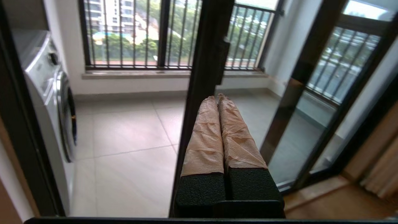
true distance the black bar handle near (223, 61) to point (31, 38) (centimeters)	95.0
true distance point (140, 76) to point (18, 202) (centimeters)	182.8
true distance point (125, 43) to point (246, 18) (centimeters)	140.6
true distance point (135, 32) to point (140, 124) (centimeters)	93.0
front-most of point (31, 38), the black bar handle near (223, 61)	black bar handle near (223, 61)
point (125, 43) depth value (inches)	80.1
